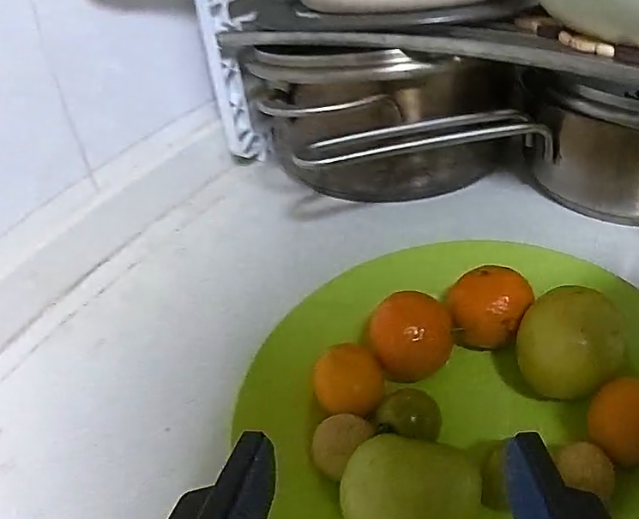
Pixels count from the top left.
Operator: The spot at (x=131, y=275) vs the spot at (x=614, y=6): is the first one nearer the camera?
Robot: no
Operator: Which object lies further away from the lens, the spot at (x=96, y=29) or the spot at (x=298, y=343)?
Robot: spot at (x=96, y=29)
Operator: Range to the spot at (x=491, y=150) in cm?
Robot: 37.3
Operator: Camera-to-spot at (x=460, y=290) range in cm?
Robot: 24.3
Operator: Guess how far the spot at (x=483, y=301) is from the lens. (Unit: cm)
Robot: 23.5
